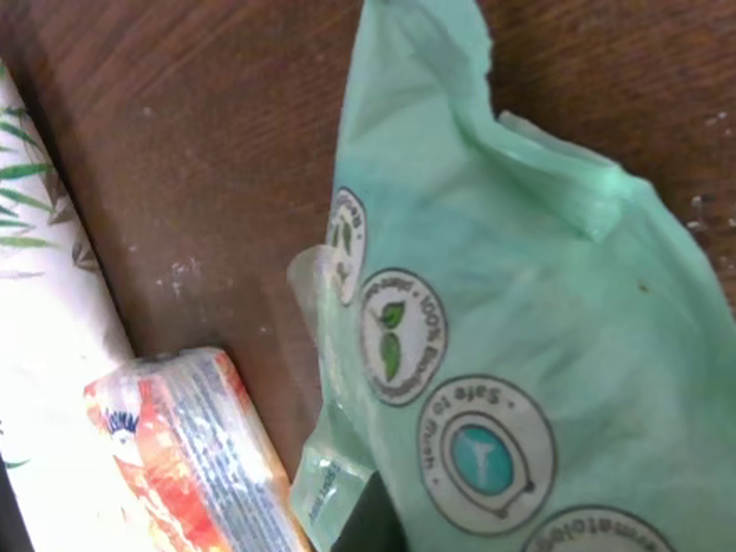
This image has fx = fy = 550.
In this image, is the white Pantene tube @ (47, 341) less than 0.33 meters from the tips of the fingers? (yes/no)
yes
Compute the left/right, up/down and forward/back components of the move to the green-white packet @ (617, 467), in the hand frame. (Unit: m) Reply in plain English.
0.020 meters right, 0.029 meters up and 0.025 meters back in the gripper frame.
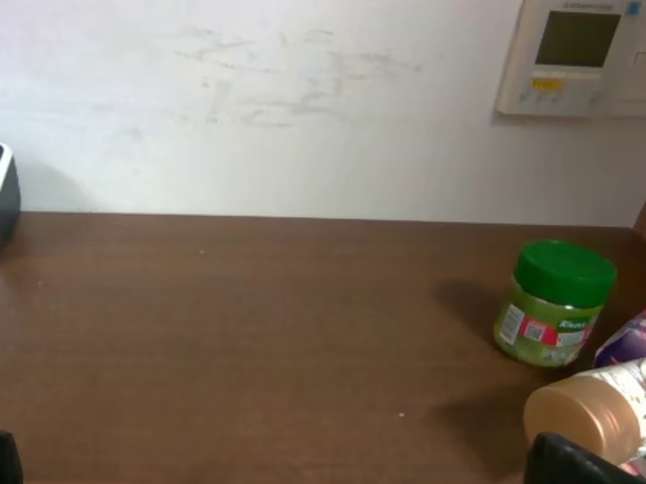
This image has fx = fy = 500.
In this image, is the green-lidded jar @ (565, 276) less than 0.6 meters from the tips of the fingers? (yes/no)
yes
